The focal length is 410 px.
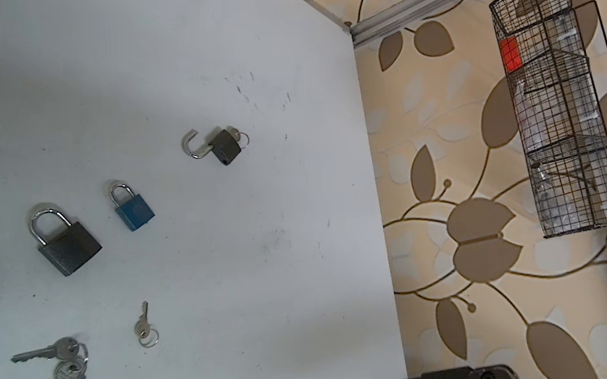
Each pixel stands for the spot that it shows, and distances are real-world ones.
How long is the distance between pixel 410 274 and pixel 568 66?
18.71 inches

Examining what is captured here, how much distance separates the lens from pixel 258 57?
0.627 m

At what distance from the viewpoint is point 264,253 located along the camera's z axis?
546 millimetres

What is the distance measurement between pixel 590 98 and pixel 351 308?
0.512 m

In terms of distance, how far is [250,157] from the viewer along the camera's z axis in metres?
0.566

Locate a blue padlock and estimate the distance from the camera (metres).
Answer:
[133,208], 0.429 metres

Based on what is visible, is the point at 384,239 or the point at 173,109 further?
the point at 384,239

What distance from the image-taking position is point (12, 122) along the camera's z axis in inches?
15.31

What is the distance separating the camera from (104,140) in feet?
1.433

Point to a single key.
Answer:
(145, 326)

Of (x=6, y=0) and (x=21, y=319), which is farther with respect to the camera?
(x=6, y=0)

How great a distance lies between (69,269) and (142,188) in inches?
3.84

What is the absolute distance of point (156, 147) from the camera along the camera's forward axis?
0.474 metres

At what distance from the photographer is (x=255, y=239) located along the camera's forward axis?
53.9 cm

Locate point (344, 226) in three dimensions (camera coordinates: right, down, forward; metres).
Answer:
(0.074, 0.059, 0.686)

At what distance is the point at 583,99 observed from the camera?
582 mm

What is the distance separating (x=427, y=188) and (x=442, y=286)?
0.187 metres

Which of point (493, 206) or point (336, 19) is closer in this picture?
point (493, 206)

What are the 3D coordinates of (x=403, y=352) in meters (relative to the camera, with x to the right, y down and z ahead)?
(0.187, 0.284, 0.731)
